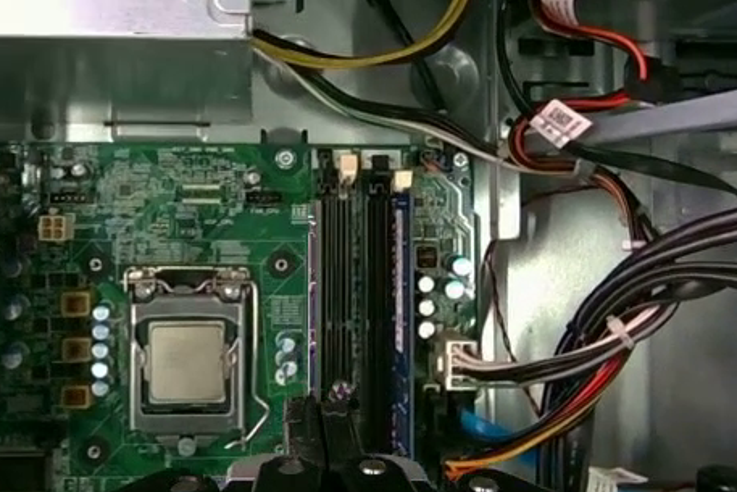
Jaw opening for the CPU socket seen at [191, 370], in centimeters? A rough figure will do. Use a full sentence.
The true width of the CPU socket seen at [191, 370] is 4 centimeters.

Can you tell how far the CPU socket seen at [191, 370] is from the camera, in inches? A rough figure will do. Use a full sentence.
The distance from the camera to the CPU socket seen at [191, 370] is 10 inches.

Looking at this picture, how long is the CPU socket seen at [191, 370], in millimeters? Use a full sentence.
End to end, the CPU socket seen at [191, 370] spans about 66 millimeters.

